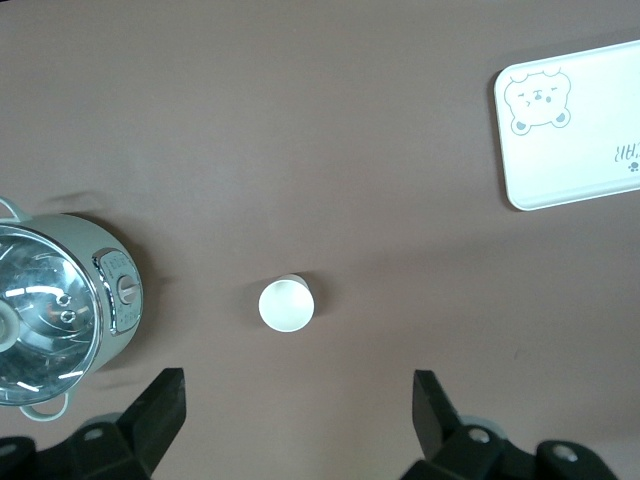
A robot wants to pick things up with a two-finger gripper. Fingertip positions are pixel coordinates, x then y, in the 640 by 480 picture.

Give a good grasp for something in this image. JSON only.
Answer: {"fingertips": [[258, 291], [317, 308]]}

